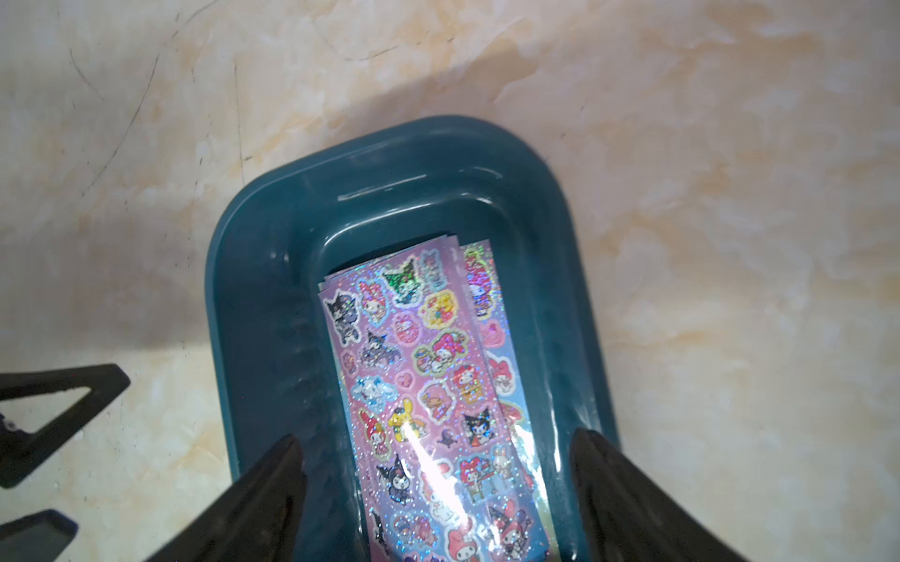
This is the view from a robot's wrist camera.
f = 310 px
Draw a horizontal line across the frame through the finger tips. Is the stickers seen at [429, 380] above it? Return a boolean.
True
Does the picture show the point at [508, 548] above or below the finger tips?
Below
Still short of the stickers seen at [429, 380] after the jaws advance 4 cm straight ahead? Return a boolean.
True
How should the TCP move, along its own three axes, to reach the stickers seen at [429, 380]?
0.6 cm left, 4.2 cm down and 6.9 cm forward
